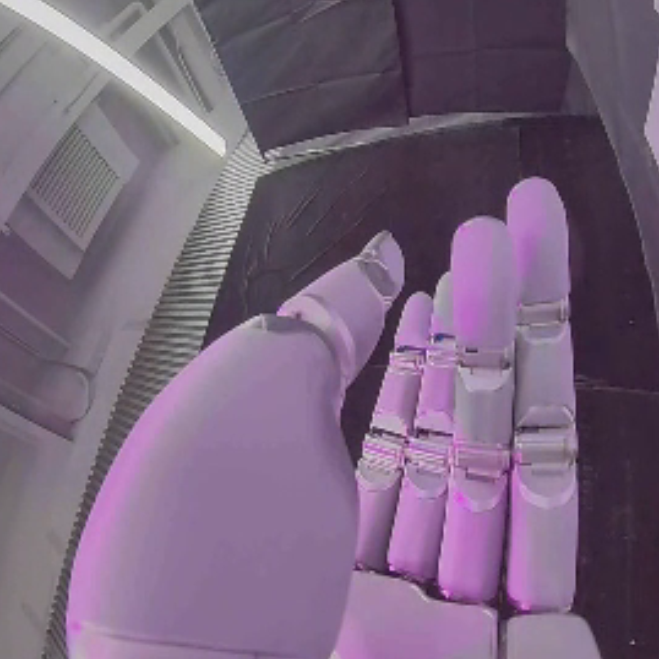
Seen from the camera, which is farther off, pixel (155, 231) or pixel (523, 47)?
pixel (155, 231)
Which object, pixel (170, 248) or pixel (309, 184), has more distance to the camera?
pixel (170, 248)
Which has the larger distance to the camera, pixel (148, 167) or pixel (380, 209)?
pixel (148, 167)
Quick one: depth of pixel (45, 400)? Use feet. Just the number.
4.3
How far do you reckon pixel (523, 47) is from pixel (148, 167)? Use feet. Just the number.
6.5
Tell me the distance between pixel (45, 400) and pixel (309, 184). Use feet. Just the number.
5.1
